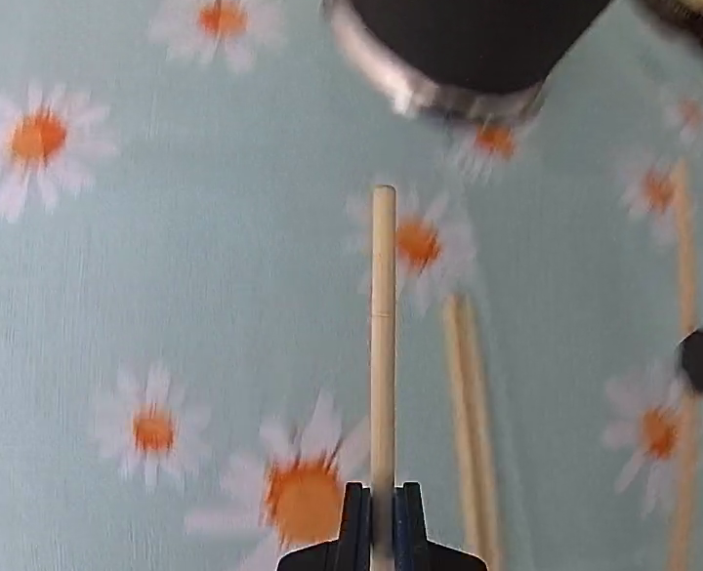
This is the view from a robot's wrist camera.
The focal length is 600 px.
Please tell me the depth of pixel (679, 433) as seen from the camera. (in cm) Round it. Digits only. -> 24
Please tell me the depth of the table located at (71, 306) as seen from the camera. (in cm) Round it. Digits only. -> 18
Please tell me the depth of pixel (607, 72) as seen from the camera. (in cm) Round it. Digits only. -> 33
Please tell me the depth of pixel (296, 506) as seen from the camera. (in cm) Round it. Digits only. -> 18
Please tell me the depth of pixel (539, 253) as seen from the camera. (in cm) Round it. Digits only. -> 25
Please tell me the depth of pixel (447, 81) as seen from the camera. (in cm) Round it. Digits only. -> 26
Find the distance between pixel (550, 138) and the camera. (in cm) Round it. Digits only. -> 29
Measure pixel (550, 138) to the table located at (71, 306), straight line. (in cm) Round it. Digits only. -> 23
